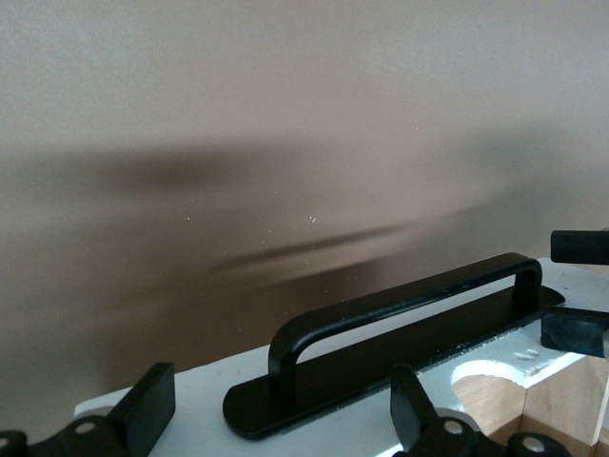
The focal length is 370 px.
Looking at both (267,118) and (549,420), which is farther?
(549,420)

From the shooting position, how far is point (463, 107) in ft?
1.183

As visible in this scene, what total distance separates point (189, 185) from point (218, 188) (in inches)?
0.80

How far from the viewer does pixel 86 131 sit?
22.1 cm

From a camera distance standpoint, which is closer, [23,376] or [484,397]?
[23,376]

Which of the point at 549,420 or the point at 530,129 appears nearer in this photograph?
the point at 549,420

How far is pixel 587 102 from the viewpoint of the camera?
0.455m

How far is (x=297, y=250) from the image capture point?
0.317m

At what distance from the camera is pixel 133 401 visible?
120 mm

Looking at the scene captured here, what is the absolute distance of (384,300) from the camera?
17.1 centimetres

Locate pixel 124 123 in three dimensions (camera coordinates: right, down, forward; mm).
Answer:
(-115, -68, 229)

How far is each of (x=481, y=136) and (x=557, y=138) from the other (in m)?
0.140

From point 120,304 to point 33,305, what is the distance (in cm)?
5.0

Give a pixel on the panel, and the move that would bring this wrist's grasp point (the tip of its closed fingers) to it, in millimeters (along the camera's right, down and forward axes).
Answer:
(182, 419), offset (-39, 12, -19)

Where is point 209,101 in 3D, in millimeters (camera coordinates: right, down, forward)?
(-66, -89, 249)

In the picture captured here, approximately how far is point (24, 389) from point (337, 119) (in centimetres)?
29.6

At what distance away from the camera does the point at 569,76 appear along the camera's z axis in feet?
1.390

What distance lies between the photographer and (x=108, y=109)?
0.733ft
